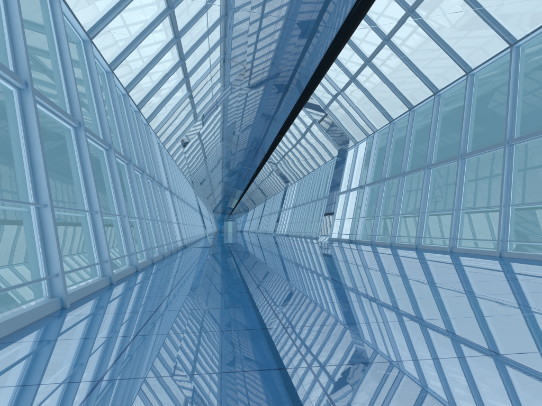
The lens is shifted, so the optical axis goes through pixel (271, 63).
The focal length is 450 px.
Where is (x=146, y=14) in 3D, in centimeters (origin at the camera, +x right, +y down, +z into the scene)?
(-214, -85, 774)

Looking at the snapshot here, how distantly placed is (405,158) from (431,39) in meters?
7.96

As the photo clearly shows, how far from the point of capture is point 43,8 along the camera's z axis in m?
34.3

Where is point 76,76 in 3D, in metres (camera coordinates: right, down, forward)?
(-12.43, 0.86, 28.63)

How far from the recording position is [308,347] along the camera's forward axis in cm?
261

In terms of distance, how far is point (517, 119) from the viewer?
37957mm

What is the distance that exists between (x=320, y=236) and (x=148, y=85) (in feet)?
39.8

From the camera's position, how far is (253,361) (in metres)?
2.35

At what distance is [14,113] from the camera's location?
28926mm

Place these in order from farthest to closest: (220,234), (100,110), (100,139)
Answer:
1. (220,234)
2. (100,110)
3. (100,139)

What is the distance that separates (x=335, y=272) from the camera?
264 inches

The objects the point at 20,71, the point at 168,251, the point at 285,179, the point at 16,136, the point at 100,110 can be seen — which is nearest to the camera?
the point at 20,71

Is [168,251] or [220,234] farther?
[220,234]

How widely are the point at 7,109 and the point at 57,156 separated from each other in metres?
8.10

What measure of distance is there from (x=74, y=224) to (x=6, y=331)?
19.3m

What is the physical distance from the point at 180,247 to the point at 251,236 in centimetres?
2262

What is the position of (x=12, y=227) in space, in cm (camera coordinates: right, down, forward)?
(-1371, 870, 2380)

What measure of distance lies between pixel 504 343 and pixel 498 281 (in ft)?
10.0

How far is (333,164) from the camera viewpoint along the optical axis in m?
27.1

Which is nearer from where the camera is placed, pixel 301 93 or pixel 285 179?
pixel 301 93

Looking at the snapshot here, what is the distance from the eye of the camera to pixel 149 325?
132 inches

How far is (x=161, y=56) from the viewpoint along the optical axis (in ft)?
31.6

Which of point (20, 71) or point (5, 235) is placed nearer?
point (20, 71)
